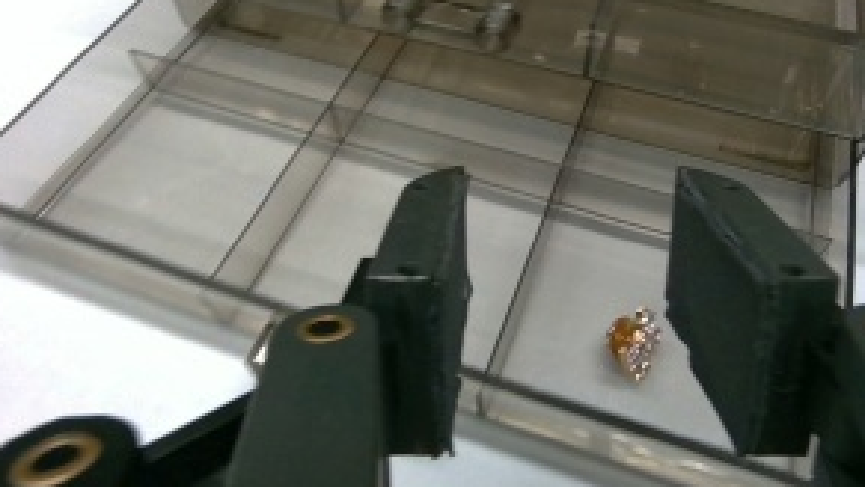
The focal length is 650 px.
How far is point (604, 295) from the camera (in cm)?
17.6
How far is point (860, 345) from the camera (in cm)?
6.5
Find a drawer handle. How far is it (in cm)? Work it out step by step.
Pixel: (414, 10)
Opposite edges: (384, 4), (515, 30)
Apparent size = √((515 − 384)² + (30 − 4)²) = 134 px
Physical size ≈ 3.4 cm
Depth = focal length × physical size ÷ apparent size = 650 × 3.4 ÷ 134 = 16.5 cm
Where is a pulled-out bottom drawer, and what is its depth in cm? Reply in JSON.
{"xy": [224, 144], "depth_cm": 20.6}
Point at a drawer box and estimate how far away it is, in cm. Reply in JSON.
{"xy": [780, 43], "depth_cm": 14.7}
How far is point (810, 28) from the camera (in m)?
0.143
